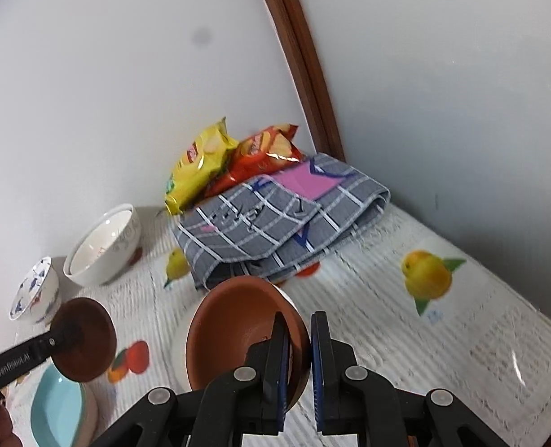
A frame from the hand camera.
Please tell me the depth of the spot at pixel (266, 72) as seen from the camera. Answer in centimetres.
~55.3 centimetres
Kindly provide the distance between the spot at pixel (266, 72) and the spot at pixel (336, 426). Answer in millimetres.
~633 millimetres
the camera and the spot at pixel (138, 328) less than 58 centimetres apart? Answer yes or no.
Yes
